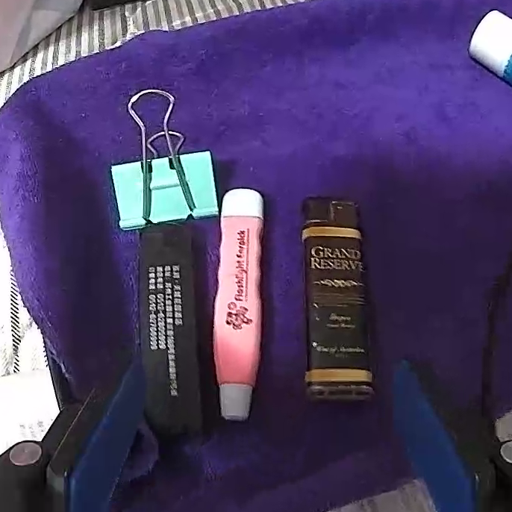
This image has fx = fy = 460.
If I'm looking into the lens and want the mint binder clip moved next to the brown Grand Reserve lighter, do I move it to my right or left? left
If the arm on the image's right takes whichever of the two is further right, which does it take, the brown Grand Reserve lighter or the pink flashlight eraser? the brown Grand Reserve lighter
If the photo is rotated 90 degrees clockwise, which ends up farther right: the brown Grand Reserve lighter or the mint binder clip? the mint binder clip
If every pixel's x were replaced by width minus x, which side would the mint binder clip land on, left or right? right
If this photo were rotated 90 degrees clockwise, would the purple towel at (353, 114) end up nearer the top or bottom? bottom
